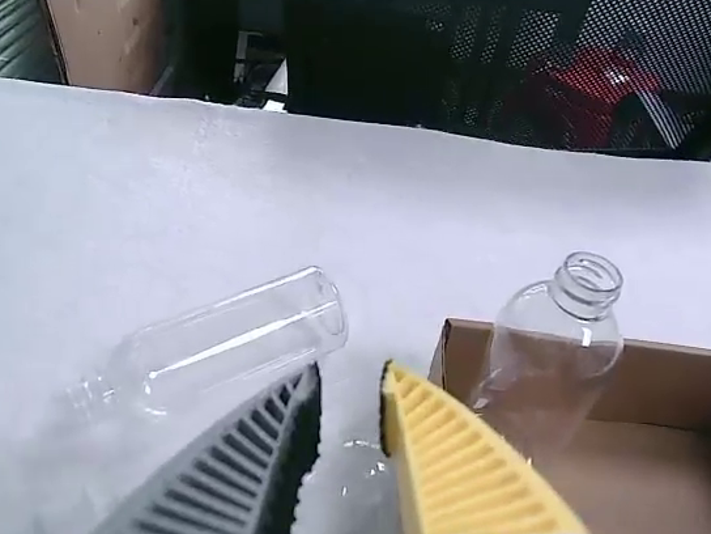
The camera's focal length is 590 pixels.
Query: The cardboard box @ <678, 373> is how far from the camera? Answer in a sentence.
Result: The estimated depth of the cardboard box @ <678, 373> from the camera is 24.9 cm.
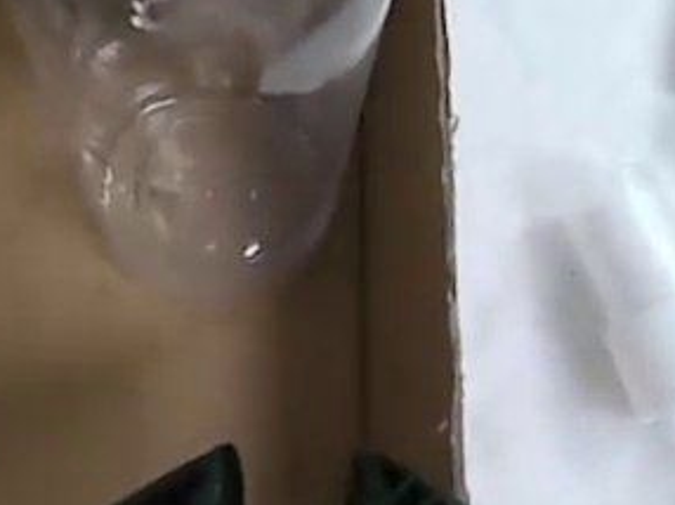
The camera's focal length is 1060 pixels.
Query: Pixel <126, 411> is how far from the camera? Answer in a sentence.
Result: The estimated depth of pixel <126, 411> from the camera is 18.2 cm.
